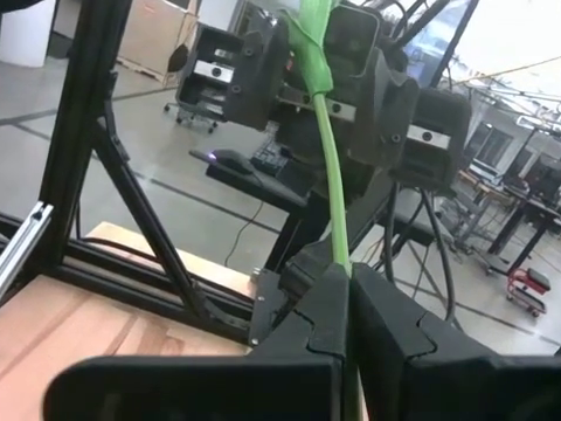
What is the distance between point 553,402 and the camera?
34 millimetres

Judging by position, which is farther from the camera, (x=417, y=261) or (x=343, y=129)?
(x=417, y=261)

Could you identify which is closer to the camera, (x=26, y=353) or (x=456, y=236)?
(x=26, y=353)

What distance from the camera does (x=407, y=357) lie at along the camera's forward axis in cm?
5.8

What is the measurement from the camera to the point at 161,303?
0.56 m

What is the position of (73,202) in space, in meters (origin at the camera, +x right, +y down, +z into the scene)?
(-0.265, -0.010, 0.506)

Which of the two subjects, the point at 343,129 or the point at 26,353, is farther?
the point at 26,353

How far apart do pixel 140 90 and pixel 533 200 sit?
182.47 inches

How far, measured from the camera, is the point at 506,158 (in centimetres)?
417.1

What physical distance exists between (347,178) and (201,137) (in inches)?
158.44

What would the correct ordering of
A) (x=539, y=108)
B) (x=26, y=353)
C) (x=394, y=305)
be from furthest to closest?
(x=539, y=108)
(x=26, y=353)
(x=394, y=305)

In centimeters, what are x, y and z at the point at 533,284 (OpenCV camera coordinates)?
(263.5, 77.3, 372.0)

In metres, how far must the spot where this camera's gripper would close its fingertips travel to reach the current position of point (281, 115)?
0.17

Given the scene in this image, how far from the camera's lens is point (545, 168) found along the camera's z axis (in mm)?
3764

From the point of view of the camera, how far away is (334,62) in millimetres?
267

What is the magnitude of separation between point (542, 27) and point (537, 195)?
5.514 feet

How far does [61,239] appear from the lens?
52.3 centimetres

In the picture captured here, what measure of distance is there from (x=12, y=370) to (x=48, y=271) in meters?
0.16

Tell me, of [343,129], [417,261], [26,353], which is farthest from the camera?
[417,261]

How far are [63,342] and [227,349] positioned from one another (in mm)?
203

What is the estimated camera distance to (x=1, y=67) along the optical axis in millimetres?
3611

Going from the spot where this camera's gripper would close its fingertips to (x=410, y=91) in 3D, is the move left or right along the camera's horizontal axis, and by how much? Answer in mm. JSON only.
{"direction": "right", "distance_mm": 59}

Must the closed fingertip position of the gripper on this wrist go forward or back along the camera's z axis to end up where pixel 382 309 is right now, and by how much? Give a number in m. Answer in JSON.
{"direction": "back", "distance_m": 0.033}

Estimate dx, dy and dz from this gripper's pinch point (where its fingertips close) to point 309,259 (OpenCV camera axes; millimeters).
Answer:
(22, 49, 425)

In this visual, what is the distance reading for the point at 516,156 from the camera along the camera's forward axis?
4.12 m

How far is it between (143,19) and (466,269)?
4.66 m

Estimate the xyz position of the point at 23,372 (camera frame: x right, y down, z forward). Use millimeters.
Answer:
(-265, 168, 412)
